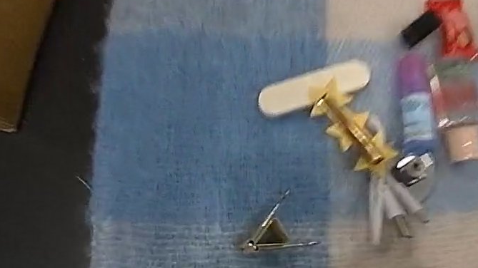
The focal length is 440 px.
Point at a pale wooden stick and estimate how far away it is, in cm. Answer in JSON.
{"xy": [285, 95], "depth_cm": 22.8}
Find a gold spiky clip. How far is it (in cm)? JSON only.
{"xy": [351, 131], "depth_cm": 22.1}
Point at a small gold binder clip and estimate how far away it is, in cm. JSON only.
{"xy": [266, 236], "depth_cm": 21.8}
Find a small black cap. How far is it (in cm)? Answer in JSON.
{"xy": [419, 29], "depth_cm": 23.5}
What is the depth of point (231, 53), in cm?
23.6
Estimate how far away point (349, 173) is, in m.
0.23
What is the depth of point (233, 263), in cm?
21.8
